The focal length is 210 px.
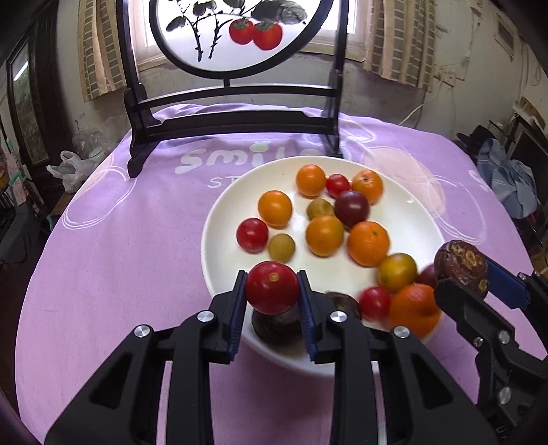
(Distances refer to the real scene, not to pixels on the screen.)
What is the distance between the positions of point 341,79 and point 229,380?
388mm

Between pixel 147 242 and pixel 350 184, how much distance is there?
10.23 inches

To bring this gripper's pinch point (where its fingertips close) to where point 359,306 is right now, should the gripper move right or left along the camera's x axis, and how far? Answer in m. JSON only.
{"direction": "right", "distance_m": 0.072}

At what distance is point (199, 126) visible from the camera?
1.058 feet

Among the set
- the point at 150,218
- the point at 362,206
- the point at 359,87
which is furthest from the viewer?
the point at 359,87

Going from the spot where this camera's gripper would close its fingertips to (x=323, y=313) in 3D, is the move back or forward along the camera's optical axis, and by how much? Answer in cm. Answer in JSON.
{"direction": "back", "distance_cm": 4.7}

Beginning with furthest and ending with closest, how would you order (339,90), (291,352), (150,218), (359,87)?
(359,87)
(339,90)
(150,218)
(291,352)

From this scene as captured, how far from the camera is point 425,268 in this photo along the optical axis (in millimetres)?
145

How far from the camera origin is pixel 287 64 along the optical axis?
705 mm

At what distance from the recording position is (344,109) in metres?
0.854

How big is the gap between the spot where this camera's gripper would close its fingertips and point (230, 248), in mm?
80

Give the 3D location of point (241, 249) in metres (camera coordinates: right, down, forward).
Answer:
(-0.029, 0.023, 0.205)

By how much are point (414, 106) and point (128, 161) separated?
117.5 cm

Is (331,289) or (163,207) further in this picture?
(163,207)

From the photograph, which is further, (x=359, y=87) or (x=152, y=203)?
(x=359, y=87)

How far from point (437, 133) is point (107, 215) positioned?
1398 millimetres

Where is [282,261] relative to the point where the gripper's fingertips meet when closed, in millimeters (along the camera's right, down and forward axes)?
(10, -3, 59)

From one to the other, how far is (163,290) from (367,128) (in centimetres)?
46.5

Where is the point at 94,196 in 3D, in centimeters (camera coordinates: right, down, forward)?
(-29.3, -4.9, 25.5)

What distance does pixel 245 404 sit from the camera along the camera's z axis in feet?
0.392

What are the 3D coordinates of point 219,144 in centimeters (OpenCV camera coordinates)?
(-8.8, -14.0, 33.6)

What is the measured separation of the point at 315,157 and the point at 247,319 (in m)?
0.218

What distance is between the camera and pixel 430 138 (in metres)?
0.386

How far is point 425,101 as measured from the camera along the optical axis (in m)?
0.704

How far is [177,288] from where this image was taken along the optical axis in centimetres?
18.1

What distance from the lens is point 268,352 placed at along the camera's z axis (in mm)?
120

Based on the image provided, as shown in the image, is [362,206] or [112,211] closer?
[362,206]
